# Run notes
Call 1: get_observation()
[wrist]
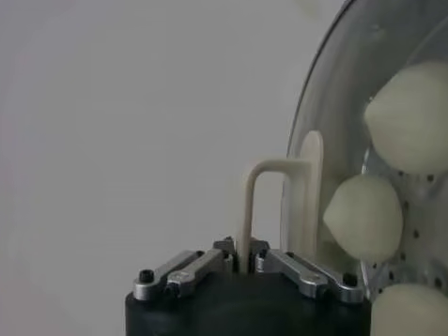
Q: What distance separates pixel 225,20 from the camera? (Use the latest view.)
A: roughly 499 mm
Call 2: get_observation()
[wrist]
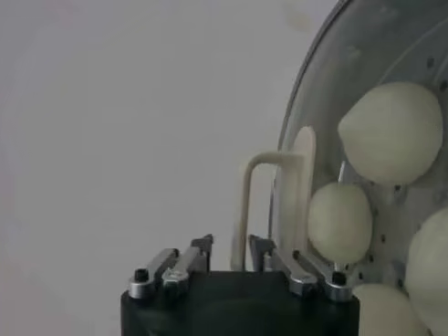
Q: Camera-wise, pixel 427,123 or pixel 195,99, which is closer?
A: pixel 427,123
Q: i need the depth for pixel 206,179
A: roughly 512 mm
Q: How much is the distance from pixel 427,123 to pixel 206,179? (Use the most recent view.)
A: roughly 355 mm
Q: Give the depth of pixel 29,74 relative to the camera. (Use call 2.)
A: roughly 495 mm
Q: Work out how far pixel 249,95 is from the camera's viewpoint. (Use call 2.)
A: roughly 513 mm
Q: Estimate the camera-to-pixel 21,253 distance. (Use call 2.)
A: roughly 485 mm
